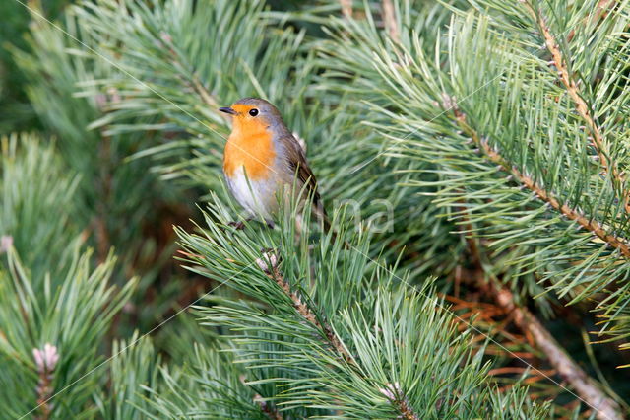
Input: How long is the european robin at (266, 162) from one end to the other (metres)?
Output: 0.13 metres
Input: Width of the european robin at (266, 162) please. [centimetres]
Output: 7 centimetres
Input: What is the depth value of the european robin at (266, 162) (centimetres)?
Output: 97 centimetres
